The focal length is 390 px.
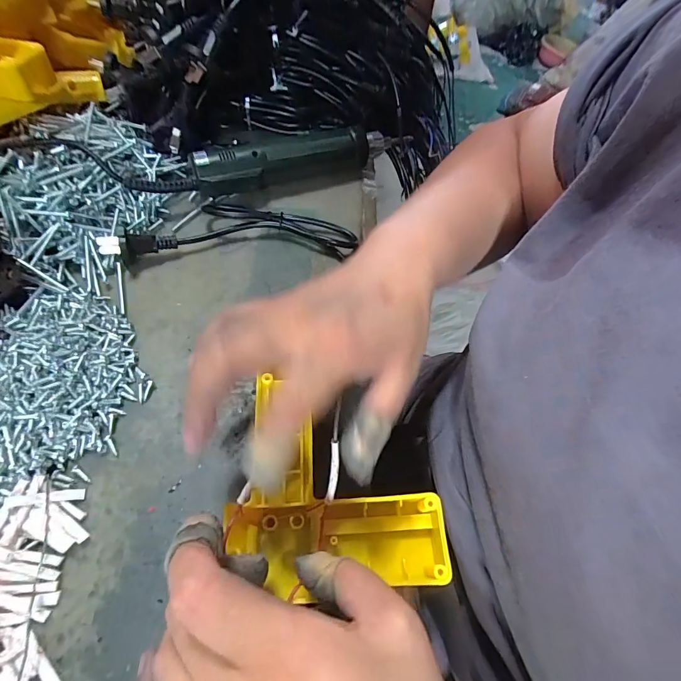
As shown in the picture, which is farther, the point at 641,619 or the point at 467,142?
the point at 467,142

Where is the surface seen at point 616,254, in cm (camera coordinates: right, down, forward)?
(13.3, -4.1, 18.5)

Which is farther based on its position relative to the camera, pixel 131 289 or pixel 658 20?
pixel 131 289

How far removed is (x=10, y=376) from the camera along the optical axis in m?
0.240

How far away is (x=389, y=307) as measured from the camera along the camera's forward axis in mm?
198

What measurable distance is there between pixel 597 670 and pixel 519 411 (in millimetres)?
101

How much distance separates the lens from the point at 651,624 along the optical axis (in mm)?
134

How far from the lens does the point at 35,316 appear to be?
0.274 m

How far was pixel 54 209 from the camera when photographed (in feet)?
1.044

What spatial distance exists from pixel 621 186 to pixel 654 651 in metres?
0.199

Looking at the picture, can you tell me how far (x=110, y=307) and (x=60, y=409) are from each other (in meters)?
0.092

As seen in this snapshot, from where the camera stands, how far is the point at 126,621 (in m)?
0.197

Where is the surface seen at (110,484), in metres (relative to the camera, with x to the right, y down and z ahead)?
(-0.139, 0.087, 0.234)

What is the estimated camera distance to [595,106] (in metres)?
0.221

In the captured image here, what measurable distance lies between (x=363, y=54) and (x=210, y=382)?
1.384ft

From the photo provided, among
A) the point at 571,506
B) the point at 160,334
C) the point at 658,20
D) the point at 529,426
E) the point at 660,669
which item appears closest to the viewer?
the point at 660,669

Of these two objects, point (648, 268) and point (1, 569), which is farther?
point (1, 569)

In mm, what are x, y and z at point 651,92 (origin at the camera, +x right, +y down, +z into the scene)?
(147, -118, 183)

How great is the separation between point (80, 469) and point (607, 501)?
27.7cm

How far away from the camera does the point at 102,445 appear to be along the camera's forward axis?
24.1 cm

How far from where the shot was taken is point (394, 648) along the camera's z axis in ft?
0.482

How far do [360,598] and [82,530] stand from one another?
160 mm

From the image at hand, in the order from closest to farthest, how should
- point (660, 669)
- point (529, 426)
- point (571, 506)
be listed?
point (660, 669) < point (571, 506) < point (529, 426)
